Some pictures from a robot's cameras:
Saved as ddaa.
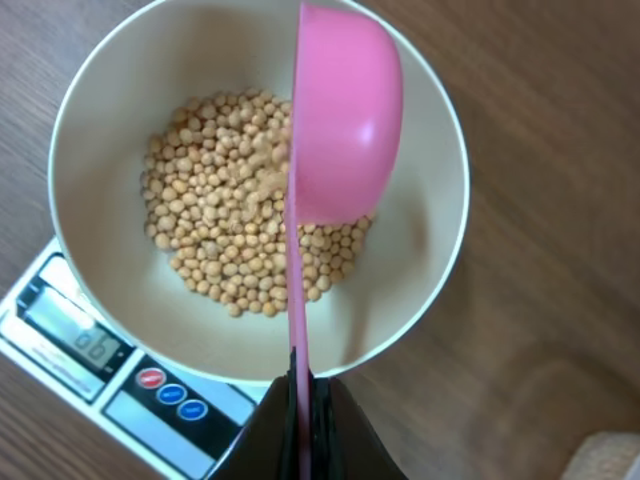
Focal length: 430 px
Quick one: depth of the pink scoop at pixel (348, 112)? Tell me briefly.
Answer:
Its depth is about 10.5 cm.
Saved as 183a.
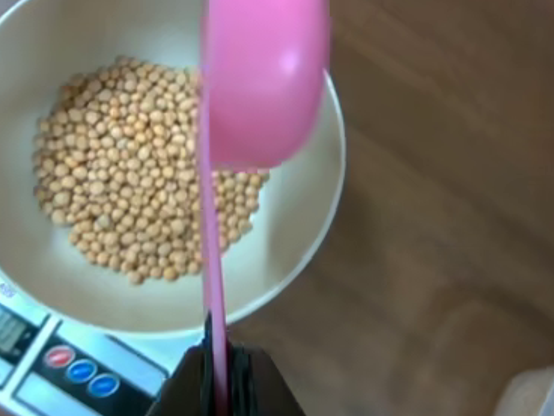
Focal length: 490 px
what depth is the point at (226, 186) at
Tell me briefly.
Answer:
That's 26.2 cm.
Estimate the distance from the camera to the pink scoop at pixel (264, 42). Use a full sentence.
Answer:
The camera is 10.1 cm from the pink scoop at pixel (264, 42).
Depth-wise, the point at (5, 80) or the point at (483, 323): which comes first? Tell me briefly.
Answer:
The closer one is the point at (5, 80).
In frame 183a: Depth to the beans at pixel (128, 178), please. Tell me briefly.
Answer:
Approximately 24.2 cm.
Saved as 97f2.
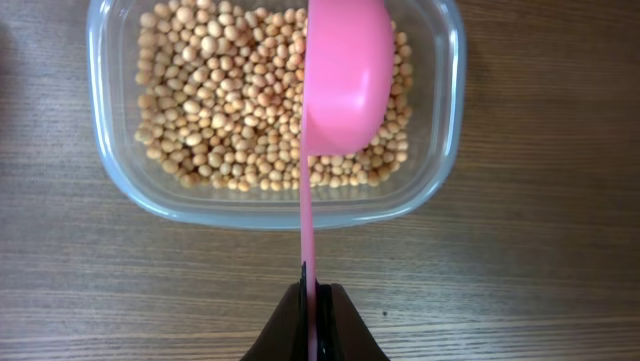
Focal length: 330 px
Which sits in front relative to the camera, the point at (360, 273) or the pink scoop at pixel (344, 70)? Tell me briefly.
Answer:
The pink scoop at pixel (344, 70) is the nearer one.
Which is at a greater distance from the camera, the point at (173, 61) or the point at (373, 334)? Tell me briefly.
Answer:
The point at (373, 334), I'd say.
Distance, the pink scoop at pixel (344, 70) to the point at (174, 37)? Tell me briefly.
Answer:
Approximately 10.2 cm.
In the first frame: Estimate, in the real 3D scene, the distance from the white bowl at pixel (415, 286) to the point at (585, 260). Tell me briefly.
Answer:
The distance is about 18.3 cm.
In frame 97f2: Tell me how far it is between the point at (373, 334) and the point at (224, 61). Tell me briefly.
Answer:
About 21.4 cm.
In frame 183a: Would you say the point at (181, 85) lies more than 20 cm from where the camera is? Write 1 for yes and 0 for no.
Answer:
1
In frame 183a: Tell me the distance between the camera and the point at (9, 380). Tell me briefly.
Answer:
Estimated at 25.0 cm.
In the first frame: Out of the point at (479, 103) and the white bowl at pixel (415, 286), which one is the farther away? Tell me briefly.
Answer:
My answer is the point at (479, 103).
